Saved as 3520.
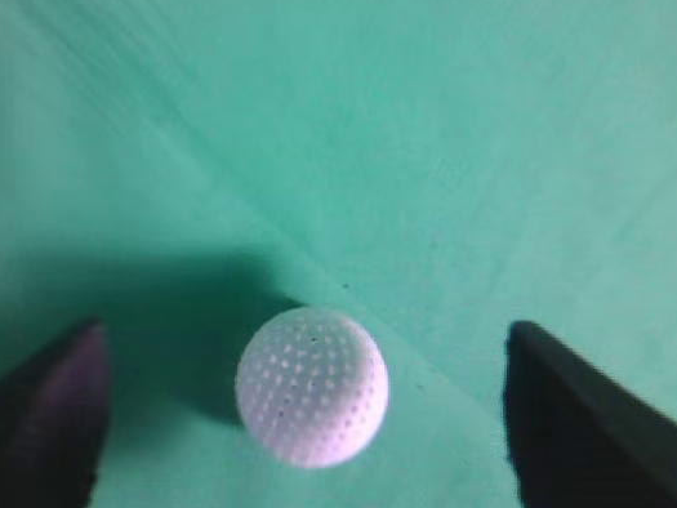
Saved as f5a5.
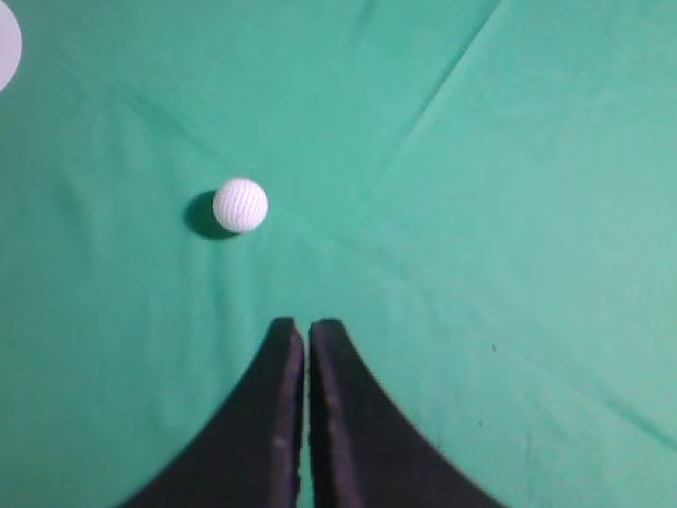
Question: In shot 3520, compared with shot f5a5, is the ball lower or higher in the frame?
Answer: Lower

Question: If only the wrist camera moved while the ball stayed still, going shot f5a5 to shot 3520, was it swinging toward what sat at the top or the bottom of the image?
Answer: The top

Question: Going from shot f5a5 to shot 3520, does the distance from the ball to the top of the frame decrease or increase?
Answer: Increase

